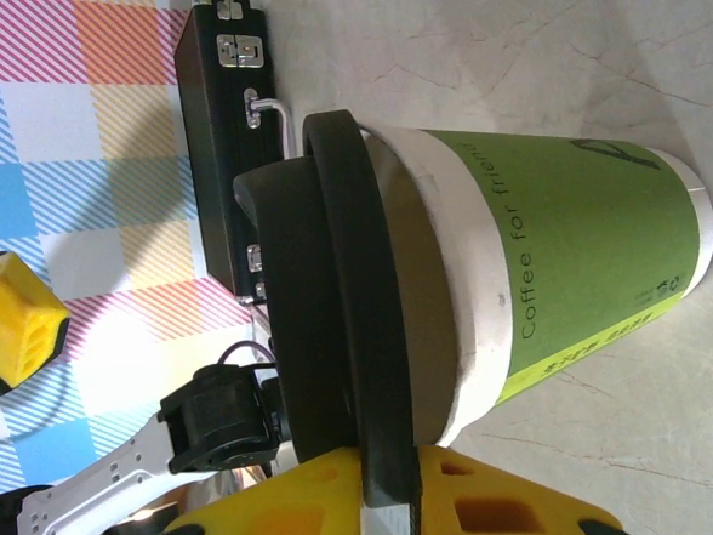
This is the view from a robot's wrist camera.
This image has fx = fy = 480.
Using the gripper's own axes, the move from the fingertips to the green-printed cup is 1.2 in right, 1.5 in up and 0.8 in forward.
